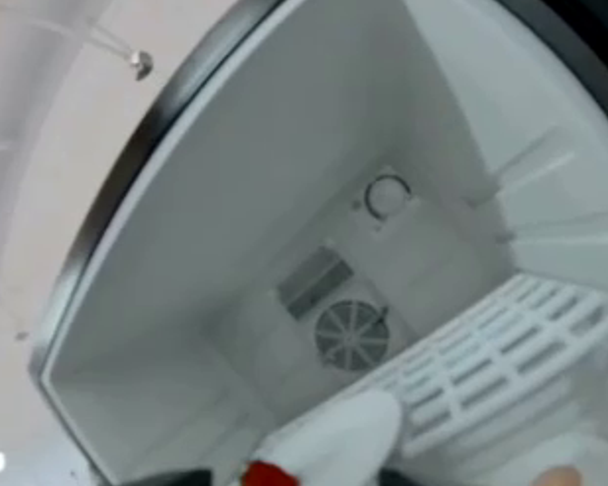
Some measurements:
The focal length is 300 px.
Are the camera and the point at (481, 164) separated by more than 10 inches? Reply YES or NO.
NO.

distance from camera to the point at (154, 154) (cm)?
14 centimeters.

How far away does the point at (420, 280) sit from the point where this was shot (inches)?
11 inches.

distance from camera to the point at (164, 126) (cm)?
13 centimeters.

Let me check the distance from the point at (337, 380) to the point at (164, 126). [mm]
293 millimeters.

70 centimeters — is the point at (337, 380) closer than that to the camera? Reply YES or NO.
YES.

